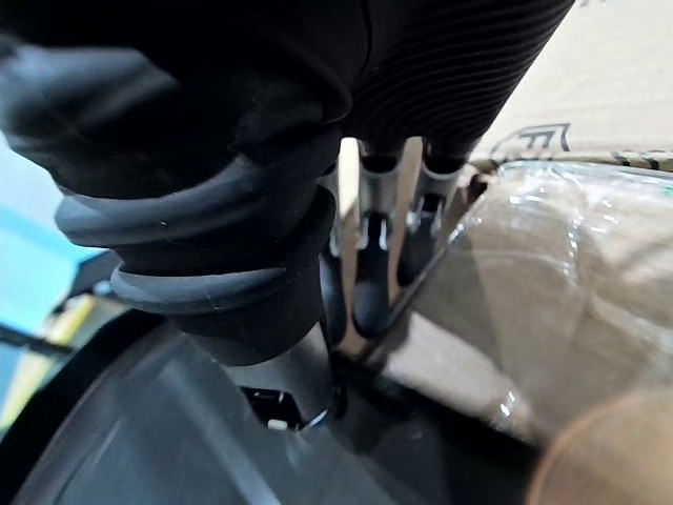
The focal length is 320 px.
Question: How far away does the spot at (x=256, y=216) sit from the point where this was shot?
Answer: Maybe 5.5 centimeters.

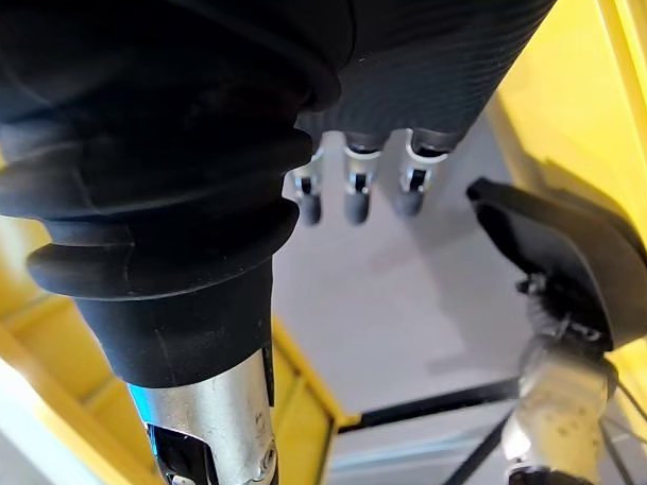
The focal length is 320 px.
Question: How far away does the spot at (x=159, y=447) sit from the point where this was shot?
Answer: Maybe 9.8 centimeters.

